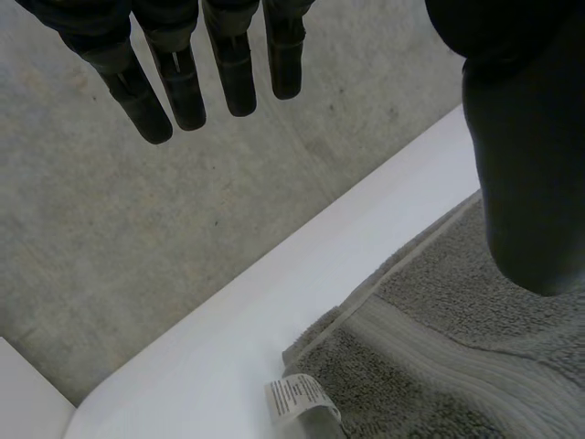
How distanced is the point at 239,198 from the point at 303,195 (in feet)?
0.395

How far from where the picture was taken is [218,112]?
0.619 m

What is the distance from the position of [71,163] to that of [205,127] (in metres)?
0.214

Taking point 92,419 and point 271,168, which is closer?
point 92,419

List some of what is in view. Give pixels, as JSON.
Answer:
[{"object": "white label", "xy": [302, 398]}]

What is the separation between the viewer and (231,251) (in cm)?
64.3

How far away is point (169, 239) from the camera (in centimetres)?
60.8

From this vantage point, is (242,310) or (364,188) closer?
(242,310)

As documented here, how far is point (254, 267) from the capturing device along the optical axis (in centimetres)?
63.2

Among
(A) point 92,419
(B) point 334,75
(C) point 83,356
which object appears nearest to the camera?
(A) point 92,419

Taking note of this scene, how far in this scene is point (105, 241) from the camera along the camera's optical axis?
57.6 cm

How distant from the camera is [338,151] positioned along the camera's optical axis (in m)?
0.698

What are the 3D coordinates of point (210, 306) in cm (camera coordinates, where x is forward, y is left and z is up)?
(59.2, 13.7, -13.9)

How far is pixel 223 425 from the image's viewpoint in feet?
1.051

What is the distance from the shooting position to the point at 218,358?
429 mm

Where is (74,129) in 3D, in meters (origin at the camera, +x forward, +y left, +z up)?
(0.550, 0.339, 0.144)

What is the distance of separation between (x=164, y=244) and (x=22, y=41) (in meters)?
0.362

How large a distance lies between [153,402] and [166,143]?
1.277ft
